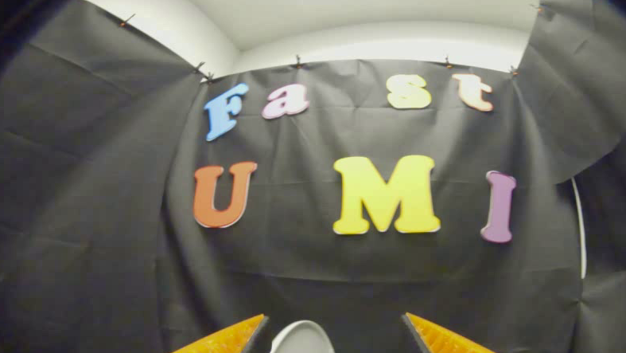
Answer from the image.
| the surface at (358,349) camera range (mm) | 736 |
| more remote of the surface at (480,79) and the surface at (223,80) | surface at (223,80) |
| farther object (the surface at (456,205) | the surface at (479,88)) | surface at (479,88) |
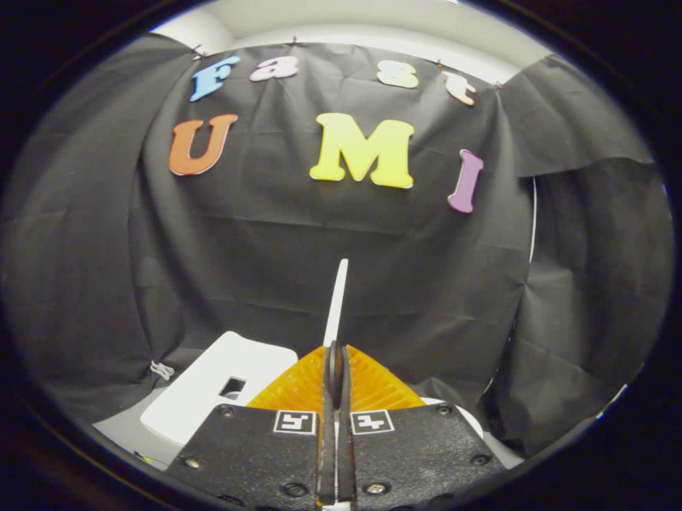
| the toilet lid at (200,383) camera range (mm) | 253 |
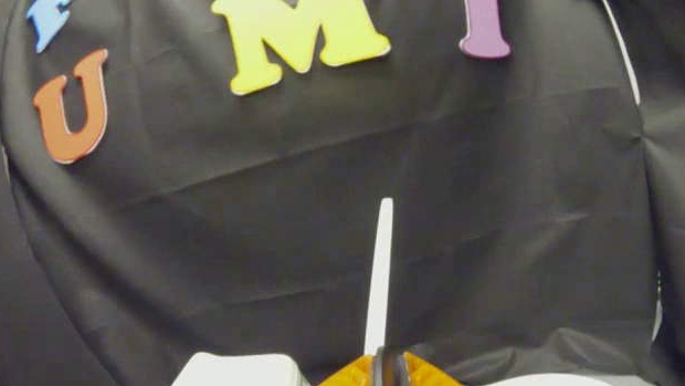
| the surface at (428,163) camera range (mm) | 881 |
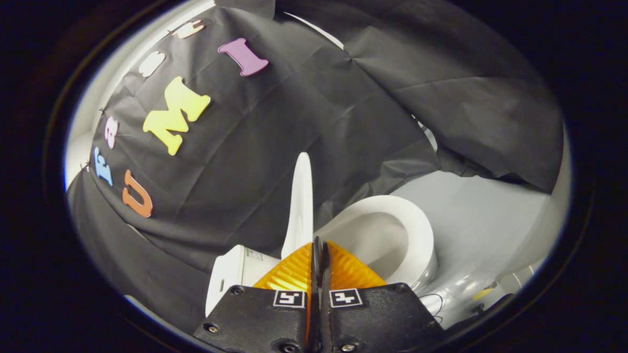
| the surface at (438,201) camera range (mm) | 718 |
